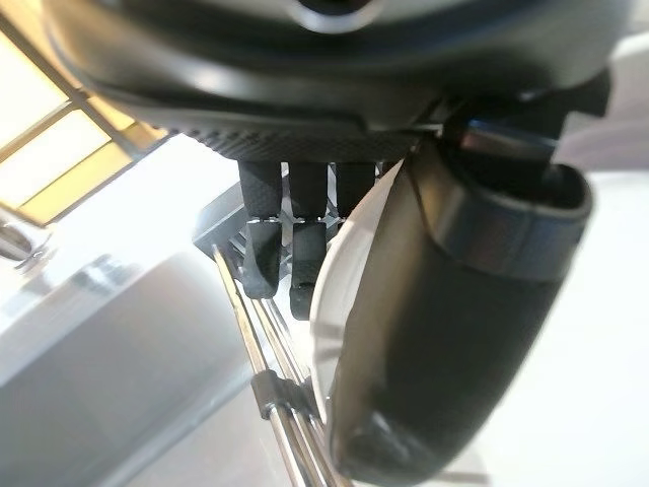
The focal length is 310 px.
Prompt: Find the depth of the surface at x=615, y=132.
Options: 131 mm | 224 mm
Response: 131 mm

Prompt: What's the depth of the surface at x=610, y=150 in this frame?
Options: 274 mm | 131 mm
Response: 131 mm

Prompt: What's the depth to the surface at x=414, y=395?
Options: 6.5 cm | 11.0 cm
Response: 6.5 cm

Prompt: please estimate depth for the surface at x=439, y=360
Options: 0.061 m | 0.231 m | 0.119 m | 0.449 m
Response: 0.061 m

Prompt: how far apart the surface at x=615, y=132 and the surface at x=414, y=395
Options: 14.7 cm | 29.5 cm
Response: 14.7 cm

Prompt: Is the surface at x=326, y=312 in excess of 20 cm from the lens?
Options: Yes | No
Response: No

